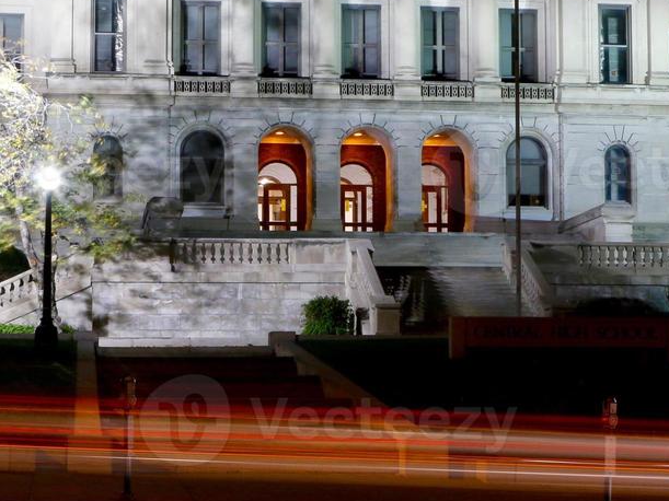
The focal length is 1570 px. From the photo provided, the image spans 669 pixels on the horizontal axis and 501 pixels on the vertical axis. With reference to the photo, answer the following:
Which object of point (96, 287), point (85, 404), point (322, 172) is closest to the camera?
point (85, 404)

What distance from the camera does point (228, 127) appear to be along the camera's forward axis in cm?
5163

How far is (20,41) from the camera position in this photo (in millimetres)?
55278

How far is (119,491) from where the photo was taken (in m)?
18.9

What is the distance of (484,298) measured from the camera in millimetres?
42626

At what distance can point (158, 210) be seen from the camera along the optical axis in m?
49.4

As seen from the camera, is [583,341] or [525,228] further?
[525,228]

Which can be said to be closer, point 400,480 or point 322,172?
point 400,480

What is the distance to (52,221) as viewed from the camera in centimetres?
3899

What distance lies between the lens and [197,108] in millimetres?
51415

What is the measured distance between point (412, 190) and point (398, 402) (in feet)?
76.5

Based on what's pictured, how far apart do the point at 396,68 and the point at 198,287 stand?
44.7 feet

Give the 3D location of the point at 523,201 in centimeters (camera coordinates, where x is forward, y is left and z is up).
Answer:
(5234, -633, 163)

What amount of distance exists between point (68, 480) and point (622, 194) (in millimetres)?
36288

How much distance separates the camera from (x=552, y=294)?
4127cm

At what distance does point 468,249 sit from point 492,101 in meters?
8.02

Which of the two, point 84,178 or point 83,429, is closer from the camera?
point 83,429

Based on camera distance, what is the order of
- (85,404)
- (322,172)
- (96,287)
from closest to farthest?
(85,404) → (96,287) → (322,172)

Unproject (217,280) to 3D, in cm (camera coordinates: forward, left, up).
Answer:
(4288, 318, -81)

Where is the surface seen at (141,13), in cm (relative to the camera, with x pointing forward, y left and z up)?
(5162, 633, 780)

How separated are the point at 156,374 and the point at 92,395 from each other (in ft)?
10.7

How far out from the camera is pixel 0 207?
42.7m

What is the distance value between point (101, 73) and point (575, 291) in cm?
1772
